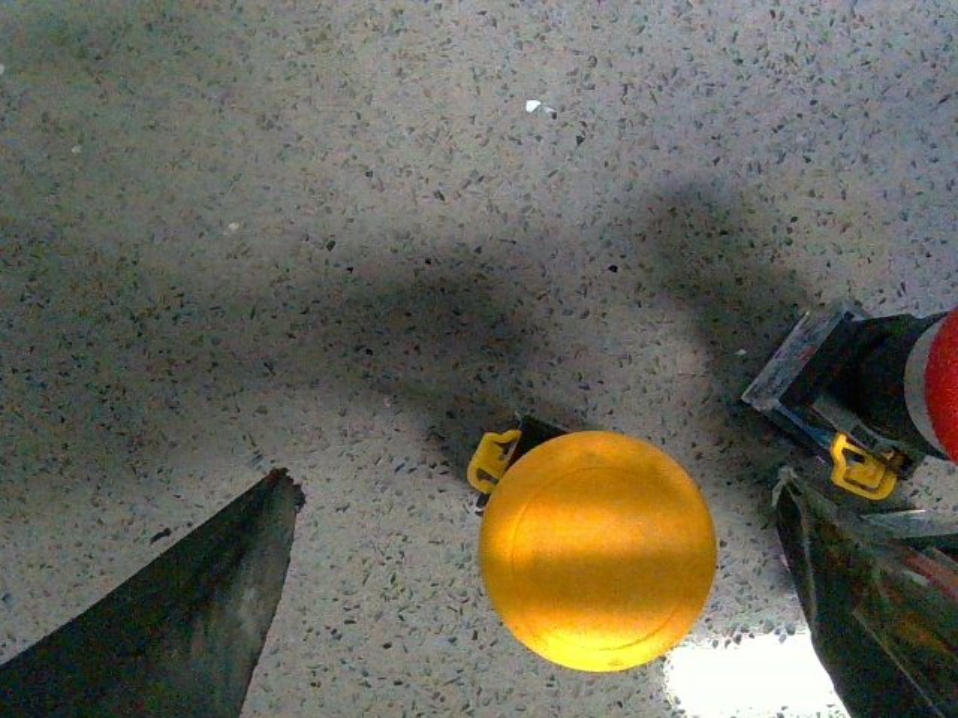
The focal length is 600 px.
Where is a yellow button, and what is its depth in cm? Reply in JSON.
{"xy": [598, 548], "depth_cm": 9.3}
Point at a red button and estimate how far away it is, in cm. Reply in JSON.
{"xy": [942, 380], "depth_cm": 9.5}
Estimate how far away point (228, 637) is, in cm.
7.8
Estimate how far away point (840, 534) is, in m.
0.083
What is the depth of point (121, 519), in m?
0.174
